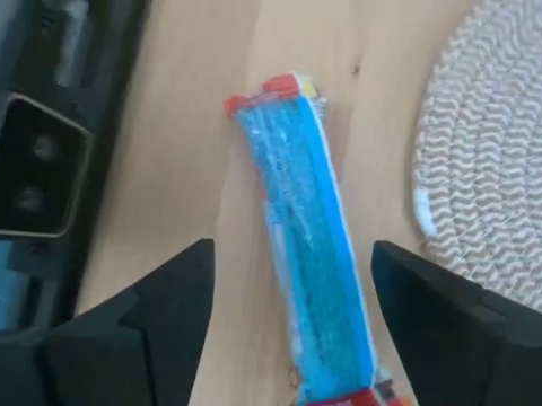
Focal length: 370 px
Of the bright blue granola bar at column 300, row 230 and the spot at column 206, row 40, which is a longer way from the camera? the spot at column 206, row 40
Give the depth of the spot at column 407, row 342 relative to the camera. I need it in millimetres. around 87 millimetres
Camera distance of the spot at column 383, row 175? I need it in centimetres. around 14.5 centimetres
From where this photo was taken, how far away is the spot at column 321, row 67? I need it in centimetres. around 15.0 centimetres
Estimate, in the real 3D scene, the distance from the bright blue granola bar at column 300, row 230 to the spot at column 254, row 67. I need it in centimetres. around 7.3 centimetres
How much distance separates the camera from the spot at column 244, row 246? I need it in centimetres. around 14.3 centimetres
